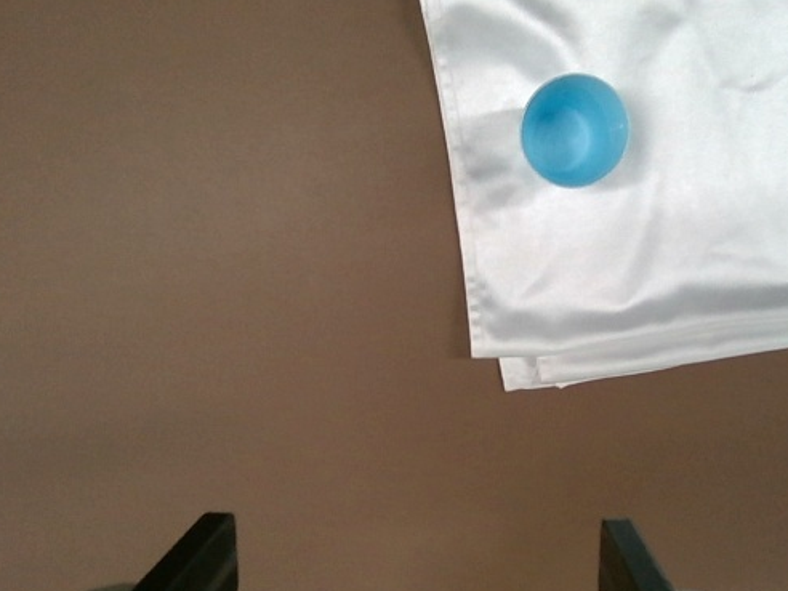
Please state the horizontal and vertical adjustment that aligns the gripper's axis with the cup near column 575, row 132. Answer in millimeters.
It's 89 millimeters right and 161 millimeters up in the gripper's frame.

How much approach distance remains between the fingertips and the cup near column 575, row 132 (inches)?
10.6 inches forward.

